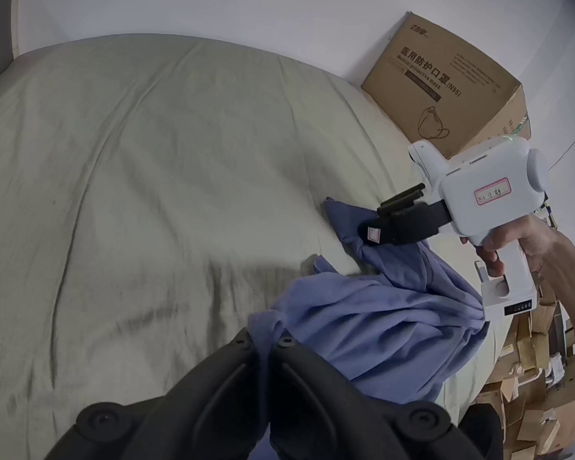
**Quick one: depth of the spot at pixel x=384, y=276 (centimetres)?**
around 27.0 centimetres

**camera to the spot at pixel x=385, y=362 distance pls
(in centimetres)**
around 21.1 centimetres

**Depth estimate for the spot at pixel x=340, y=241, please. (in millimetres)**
around 280 millimetres

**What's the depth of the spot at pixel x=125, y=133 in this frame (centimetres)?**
around 22.2 centimetres

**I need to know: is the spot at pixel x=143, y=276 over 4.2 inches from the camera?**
yes

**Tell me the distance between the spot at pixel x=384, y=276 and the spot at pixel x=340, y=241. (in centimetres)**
around 7.4 centimetres

